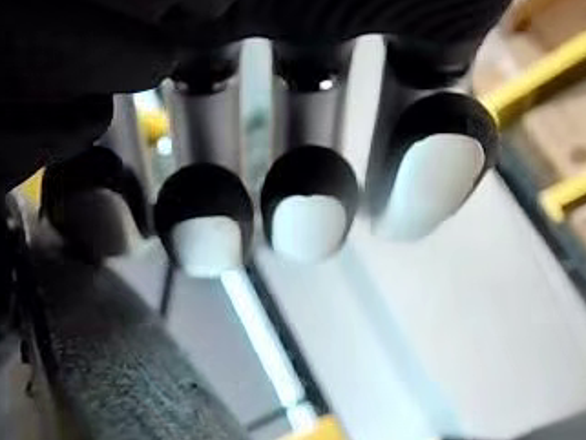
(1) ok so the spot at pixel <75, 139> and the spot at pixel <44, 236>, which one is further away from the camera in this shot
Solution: spot at pixel <44, 236>
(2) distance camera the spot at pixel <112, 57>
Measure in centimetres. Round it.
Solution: 6
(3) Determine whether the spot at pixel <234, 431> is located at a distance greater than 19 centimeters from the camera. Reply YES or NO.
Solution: NO
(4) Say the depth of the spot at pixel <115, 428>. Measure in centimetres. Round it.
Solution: 6
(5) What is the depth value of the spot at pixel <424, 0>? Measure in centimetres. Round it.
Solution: 9
